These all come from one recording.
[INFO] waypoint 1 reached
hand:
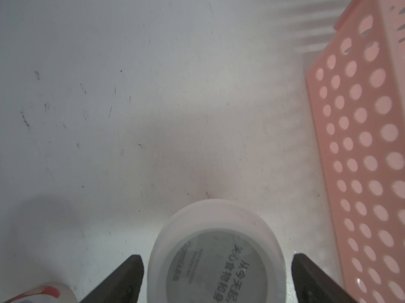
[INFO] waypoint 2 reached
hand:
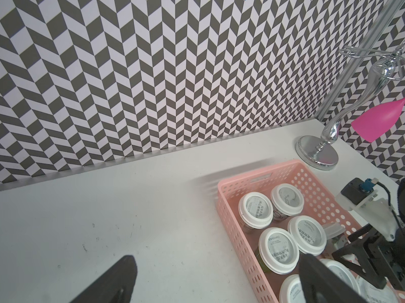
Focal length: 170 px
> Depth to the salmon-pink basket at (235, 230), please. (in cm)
about 31.8 cm
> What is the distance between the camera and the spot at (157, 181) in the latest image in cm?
about 44.2 cm
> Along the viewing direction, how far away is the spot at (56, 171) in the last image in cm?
about 43.3 cm
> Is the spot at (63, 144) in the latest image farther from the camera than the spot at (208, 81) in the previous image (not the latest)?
yes
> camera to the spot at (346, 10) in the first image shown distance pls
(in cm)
about 11.5 cm
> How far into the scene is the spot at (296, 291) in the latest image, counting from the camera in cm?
about 25.2 cm
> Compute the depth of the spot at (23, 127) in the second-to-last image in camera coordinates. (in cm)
about 17.0 cm
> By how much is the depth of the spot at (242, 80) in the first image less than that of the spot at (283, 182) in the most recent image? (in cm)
30.6 cm
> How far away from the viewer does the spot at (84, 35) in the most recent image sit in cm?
about 30.4 cm
